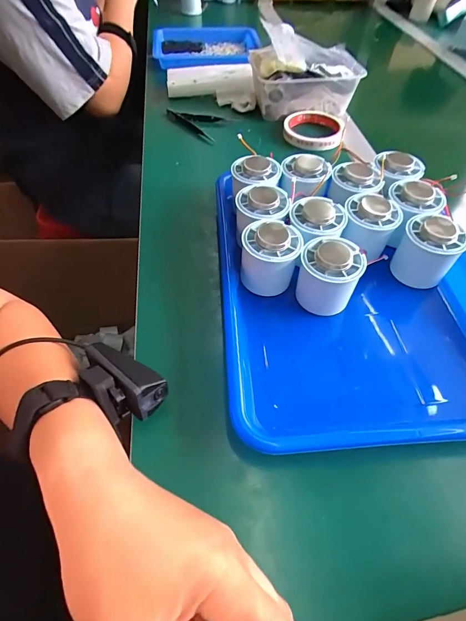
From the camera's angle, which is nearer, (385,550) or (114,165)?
(385,550)

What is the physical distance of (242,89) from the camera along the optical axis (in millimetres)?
562

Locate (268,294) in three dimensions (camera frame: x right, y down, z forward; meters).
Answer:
(0.035, -0.016, 0.330)

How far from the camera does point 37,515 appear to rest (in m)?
0.336

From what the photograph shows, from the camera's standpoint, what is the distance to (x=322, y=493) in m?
0.235

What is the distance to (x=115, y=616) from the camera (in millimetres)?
147

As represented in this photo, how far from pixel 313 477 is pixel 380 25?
50.11 inches

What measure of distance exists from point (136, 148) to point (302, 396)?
0.684m

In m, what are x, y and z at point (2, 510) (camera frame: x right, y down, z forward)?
(-0.224, 0.195, 0.328)

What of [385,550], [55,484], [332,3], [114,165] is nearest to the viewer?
[55,484]

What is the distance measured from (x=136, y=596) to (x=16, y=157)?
85.3 cm

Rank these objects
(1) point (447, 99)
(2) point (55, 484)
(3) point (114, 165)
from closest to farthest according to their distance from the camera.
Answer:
(2) point (55, 484)
(3) point (114, 165)
(1) point (447, 99)

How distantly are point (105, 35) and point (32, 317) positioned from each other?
0.569 meters

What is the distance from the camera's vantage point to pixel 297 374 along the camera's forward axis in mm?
286

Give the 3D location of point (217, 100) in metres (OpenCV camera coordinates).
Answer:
(-0.027, -0.362, 0.579)

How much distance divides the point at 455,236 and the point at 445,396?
142 mm

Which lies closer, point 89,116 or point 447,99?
point 89,116

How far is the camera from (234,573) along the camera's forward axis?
6.21 inches

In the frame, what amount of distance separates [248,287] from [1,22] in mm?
549

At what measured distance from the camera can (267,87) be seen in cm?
50.7

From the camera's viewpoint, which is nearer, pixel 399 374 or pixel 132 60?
pixel 399 374

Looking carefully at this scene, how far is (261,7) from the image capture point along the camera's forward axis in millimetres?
938

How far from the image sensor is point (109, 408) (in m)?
0.237
